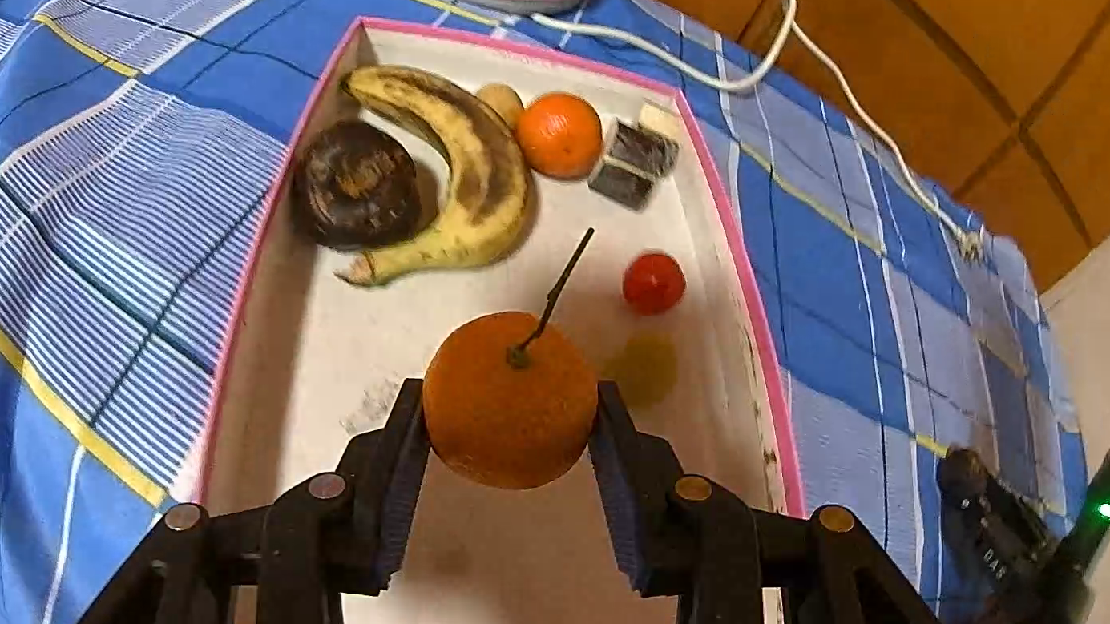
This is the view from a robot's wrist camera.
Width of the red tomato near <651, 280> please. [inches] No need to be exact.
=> about 1 in
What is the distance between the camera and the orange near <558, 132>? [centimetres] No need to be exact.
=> about 21 cm
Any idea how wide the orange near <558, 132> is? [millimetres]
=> about 38 mm
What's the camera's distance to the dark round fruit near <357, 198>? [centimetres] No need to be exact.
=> about 17 cm
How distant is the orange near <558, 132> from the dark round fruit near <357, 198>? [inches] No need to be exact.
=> about 4 in
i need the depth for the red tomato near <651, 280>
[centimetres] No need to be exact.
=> about 19 cm
